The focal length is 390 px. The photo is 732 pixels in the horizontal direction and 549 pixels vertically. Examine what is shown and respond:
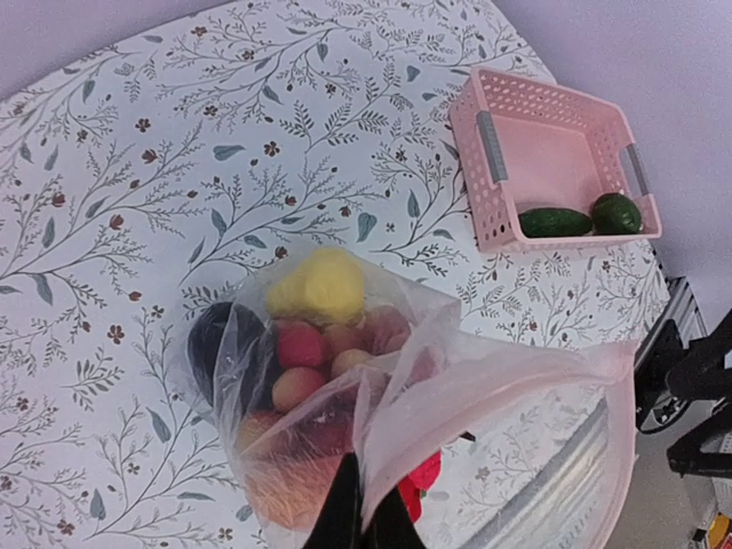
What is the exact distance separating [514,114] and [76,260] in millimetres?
550

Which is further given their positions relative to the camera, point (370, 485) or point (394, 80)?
point (394, 80)

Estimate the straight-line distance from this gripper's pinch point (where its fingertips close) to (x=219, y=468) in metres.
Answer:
0.276

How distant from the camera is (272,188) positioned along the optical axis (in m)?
0.371

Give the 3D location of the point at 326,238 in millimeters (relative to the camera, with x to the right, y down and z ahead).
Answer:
(-35, -30, 377)

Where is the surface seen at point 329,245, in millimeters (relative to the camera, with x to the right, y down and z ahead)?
(-31, -23, 376)

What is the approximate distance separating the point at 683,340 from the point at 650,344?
0.424 feet

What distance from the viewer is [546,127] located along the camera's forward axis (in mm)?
507

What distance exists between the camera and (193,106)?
0.363 meters

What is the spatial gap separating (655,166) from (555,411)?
1.472 feet

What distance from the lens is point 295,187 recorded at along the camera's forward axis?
0.378 meters

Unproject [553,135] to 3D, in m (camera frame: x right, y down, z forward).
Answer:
(0.282, -0.199, 0.508)

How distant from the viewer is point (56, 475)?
0.251 metres

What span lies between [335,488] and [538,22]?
2.471 feet

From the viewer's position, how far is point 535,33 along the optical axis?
22.34 inches

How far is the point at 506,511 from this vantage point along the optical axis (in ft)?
1.220

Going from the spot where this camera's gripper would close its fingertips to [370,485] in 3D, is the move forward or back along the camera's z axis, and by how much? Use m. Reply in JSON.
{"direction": "back", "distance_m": 0.019}

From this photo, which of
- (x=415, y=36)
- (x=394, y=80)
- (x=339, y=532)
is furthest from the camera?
(x=415, y=36)

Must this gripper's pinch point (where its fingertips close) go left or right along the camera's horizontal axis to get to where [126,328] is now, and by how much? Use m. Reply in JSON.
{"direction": "left", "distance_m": 0.212}

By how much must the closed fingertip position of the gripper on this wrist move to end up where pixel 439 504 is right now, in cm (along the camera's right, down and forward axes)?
(8.1, 19.5, 25.9)

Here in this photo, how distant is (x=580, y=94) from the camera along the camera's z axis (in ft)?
1.430

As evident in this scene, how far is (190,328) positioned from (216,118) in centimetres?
21.6

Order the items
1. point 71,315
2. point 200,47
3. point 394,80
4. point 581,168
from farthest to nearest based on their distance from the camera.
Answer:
point 581,168 → point 394,80 → point 200,47 → point 71,315

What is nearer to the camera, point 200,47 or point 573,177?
point 200,47

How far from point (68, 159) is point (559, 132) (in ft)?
2.111

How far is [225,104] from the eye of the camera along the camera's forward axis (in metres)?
0.374

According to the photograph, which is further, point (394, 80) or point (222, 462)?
point (394, 80)
